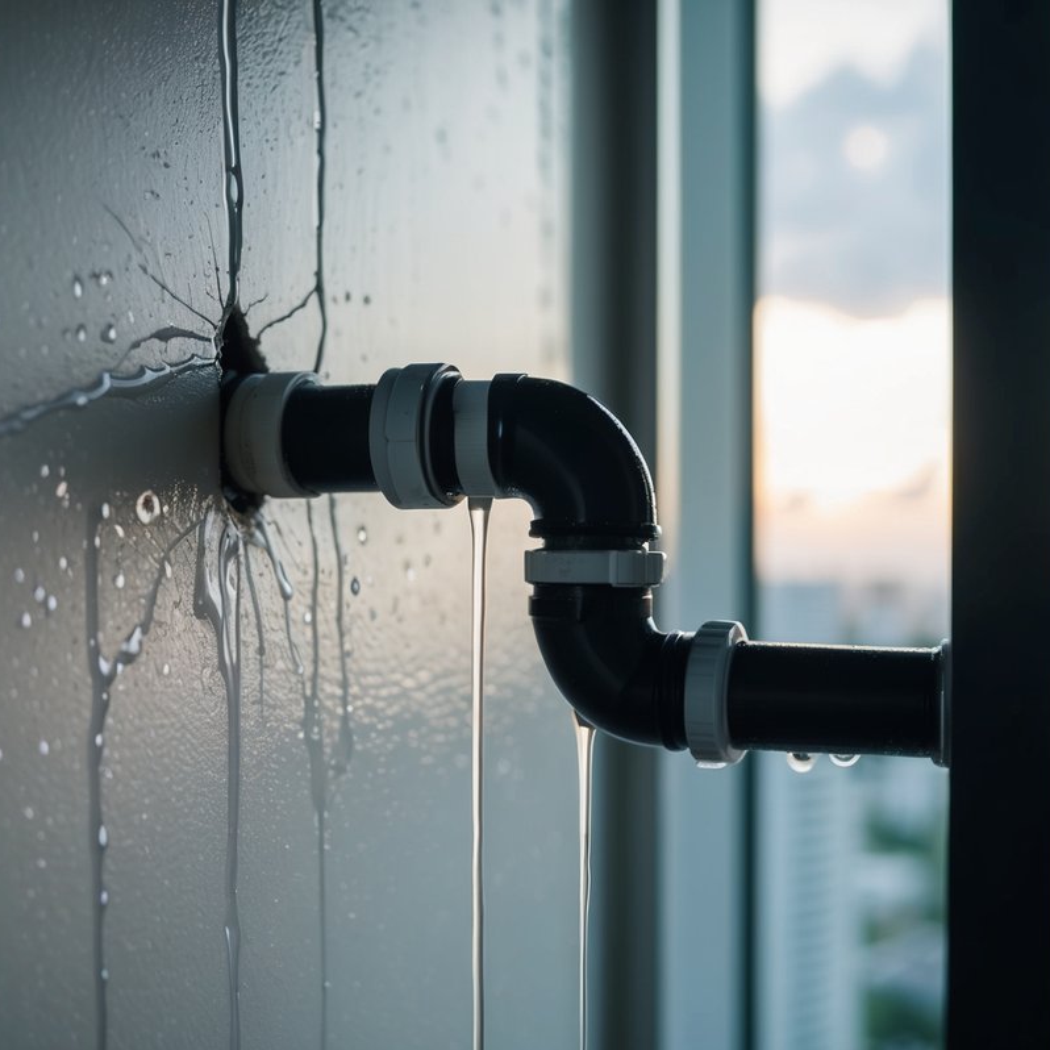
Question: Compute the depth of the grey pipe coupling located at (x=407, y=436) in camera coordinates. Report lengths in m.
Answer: From the lens, the grey pipe coupling located at (x=407, y=436) is about 0.64 metres away.

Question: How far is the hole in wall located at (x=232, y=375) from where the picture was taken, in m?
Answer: The hole in wall located at (x=232, y=375) is at a depth of 0.65 metres.

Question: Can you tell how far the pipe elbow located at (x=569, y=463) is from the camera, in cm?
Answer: The depth of the pipe elbow located at (x=569, y=463) is 65 centimetres.

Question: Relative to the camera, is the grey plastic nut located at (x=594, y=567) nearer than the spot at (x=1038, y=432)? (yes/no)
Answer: no

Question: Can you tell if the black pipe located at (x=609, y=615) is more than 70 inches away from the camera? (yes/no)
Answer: no

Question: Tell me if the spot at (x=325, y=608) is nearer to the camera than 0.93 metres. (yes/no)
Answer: yes

